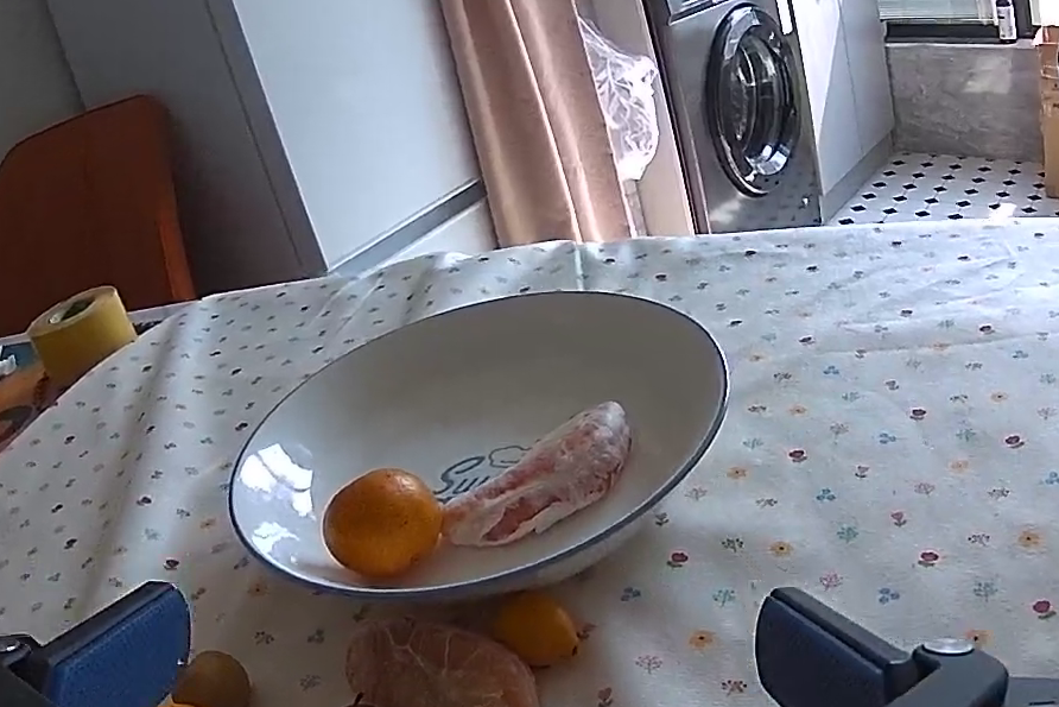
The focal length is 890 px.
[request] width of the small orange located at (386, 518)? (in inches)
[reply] About 1.7 inches.
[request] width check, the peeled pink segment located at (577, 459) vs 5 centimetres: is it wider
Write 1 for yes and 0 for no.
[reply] 0
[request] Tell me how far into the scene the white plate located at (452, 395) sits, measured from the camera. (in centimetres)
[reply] About 42.5 centimetres.
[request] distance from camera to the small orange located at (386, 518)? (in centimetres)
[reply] About 31.3 centimetres.
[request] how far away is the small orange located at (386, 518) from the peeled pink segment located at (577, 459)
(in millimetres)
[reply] About 75 millimetres.
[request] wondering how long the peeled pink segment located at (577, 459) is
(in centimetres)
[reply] About 8.2 centimetres.
